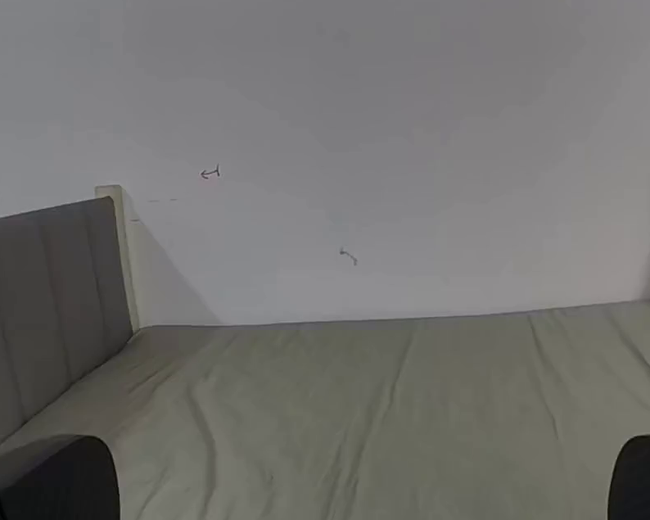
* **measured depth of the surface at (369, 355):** 94.0 centimeters.
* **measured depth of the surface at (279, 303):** 117.8 centimeters.
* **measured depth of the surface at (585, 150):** 103.0 centimeters.
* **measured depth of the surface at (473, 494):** 50.3 centimeters.
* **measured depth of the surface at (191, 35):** 104.0 centimeters.
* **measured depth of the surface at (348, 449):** 62.9 centimeters.
